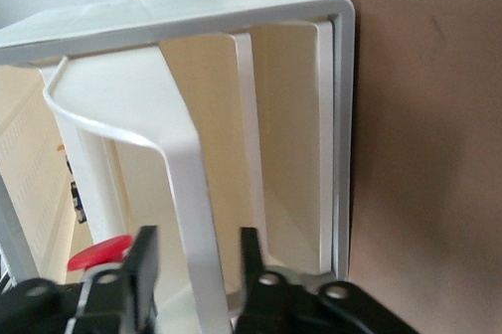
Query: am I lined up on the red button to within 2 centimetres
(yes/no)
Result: No
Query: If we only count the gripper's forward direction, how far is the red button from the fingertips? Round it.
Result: ~3 centimetres
